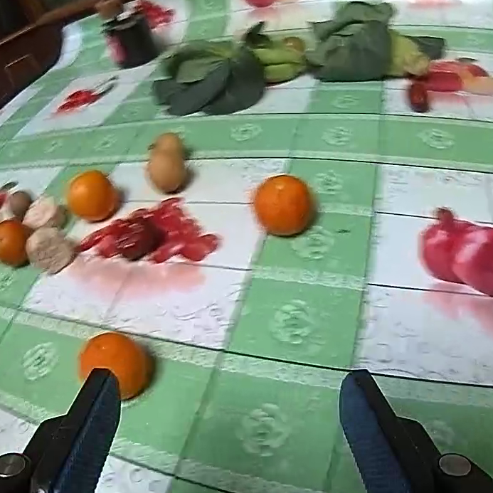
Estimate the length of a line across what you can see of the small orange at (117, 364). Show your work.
Actual size ~ 3.2 cm
Endpoints: (82, 349), (149, 378)
Size in pixels = sqrt((149 - 82)**2 + (378 - 349)**2) = 73 px
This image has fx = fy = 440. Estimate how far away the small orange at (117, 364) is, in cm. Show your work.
Depth = focal length * actual size / size in pixels = 440 * 3.2 / 73 = 19.3 cm
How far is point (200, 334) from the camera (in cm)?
20.4
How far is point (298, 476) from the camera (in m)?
0.148
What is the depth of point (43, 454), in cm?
7.6
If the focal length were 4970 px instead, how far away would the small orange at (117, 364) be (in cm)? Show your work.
Depth = focal length * actual size / size in pixels = 4970 * 3.2 / 73 = 217.9 cm
